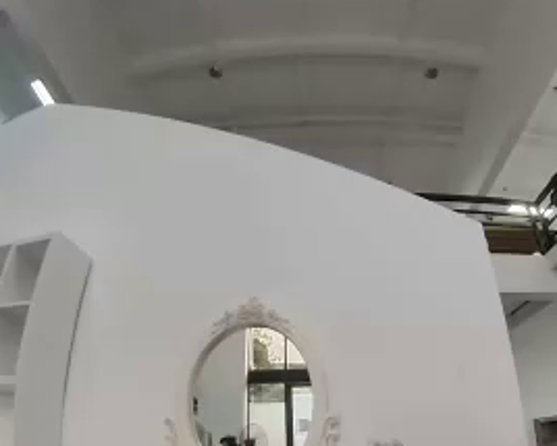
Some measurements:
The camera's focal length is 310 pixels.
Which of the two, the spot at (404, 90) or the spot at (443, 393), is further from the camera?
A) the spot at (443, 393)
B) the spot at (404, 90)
B)
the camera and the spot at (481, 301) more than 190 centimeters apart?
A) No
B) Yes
A)
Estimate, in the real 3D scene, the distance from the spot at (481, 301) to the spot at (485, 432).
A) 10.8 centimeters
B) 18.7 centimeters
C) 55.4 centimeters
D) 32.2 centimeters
C)
